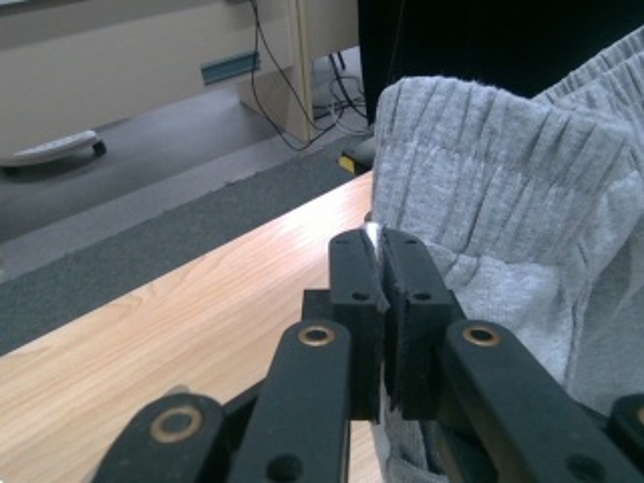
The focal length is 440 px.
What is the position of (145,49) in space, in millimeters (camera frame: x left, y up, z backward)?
(514, 562, -1277)

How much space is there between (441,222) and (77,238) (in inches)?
59.76

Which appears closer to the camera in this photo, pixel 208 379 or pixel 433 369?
pixel 433 369

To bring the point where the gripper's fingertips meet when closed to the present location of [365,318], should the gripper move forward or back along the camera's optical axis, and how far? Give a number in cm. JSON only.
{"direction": "back", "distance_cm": 3.2}

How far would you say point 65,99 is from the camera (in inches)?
48.43

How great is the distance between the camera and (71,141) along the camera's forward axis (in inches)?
67.02

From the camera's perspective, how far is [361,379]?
0.264 feet

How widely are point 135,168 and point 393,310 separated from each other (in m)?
1.83

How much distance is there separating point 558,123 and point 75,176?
1.88 metres

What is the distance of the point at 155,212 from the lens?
4.914 feet

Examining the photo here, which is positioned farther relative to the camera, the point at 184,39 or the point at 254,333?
the point at 184,39

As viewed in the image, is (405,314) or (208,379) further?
(208,379)

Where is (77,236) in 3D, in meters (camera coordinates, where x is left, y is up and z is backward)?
(0.797, 0.016, -1.432)

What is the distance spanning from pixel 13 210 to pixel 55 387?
152.1cm

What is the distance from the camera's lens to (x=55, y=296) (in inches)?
48.64

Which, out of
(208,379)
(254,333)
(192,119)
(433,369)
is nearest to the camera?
(433,369)

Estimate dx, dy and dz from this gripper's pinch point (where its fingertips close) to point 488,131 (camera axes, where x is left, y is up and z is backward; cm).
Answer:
(-4.1, 4.2, -2.4)

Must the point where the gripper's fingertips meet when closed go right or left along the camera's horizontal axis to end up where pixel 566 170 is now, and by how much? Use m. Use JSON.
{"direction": "right", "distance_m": 0.068}

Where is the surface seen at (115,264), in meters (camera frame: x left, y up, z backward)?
(0.619, -0.070, -1.317)

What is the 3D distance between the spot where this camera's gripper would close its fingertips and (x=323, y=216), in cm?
37.5

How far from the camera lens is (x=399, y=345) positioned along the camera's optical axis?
81mm

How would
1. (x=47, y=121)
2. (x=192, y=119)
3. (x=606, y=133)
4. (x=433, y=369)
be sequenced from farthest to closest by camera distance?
(x=192, y=119)
(x=47, y=121)
(x=606, y=133)
(x=433, y=369)

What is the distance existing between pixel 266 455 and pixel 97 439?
0.33m

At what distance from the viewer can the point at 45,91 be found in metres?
1.19

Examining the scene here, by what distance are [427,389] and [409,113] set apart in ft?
0.30

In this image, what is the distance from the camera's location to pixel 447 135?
5.49 inches

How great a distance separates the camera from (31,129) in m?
1.22
